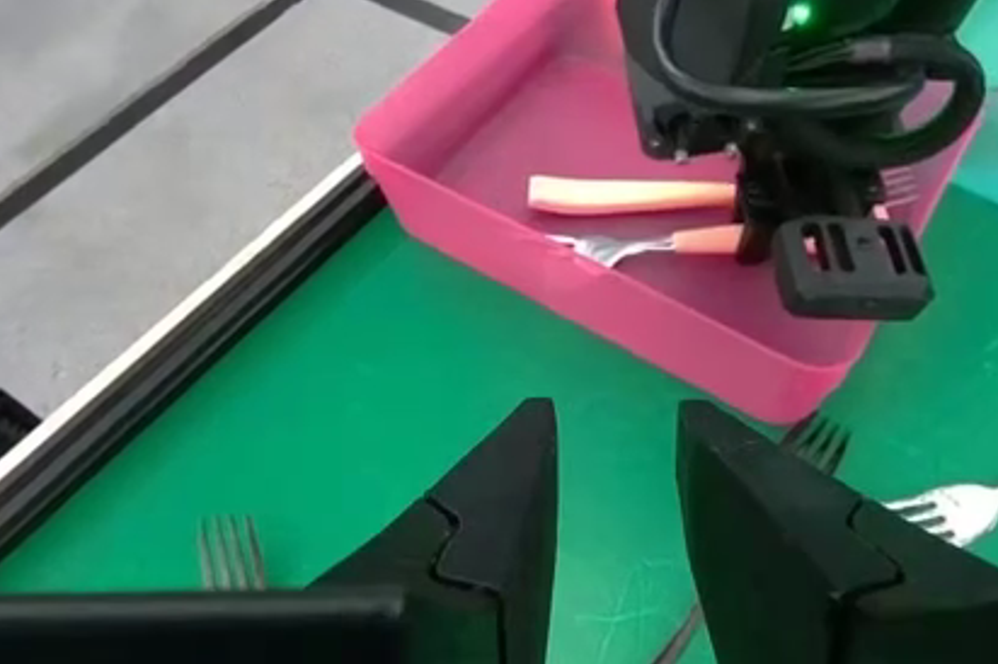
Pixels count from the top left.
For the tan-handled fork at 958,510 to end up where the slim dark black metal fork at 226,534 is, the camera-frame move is 0.31m left, 0.01m down and 0.01m forward.
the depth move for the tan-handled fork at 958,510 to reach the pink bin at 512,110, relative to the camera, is farther
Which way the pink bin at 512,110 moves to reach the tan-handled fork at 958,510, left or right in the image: right.
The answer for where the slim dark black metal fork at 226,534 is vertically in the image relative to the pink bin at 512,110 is down.
